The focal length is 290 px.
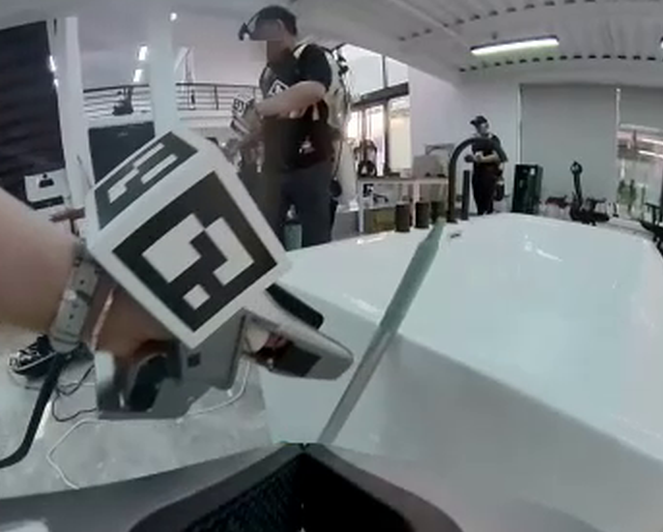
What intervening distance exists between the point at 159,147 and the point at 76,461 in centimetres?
105.0

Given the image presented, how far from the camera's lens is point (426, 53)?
420.3 cm

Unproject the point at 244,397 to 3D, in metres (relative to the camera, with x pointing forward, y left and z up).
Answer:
(0.942, 0.312, -0.467)

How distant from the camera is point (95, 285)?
126 mm

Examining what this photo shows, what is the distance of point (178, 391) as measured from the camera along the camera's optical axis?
0.163 metres

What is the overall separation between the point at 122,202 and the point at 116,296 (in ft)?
0.190

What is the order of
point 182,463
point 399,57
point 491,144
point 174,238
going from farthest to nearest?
1. point 399,57
2. point 491,144
3. point 182,463
4. point 174,238

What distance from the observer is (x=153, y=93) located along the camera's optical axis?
7.241 ft

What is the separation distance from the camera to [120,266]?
98mm

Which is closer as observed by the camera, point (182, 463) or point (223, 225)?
point (223, 225)

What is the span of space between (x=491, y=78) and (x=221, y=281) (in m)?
6.333

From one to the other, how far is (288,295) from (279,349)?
0.069m

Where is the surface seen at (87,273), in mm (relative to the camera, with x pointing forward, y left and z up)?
(125, 127, 0)

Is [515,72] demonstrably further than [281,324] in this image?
Yes

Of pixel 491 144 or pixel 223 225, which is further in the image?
pixel 491 144

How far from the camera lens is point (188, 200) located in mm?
109

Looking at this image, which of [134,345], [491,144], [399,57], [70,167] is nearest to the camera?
[134,345]

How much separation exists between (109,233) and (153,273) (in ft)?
0.078

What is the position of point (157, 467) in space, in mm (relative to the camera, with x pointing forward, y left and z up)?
(631, 504, -568)

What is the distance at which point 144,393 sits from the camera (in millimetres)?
146

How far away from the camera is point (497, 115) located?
4.697 m

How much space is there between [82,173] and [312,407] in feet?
10.157

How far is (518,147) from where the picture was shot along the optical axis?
4.584 metres
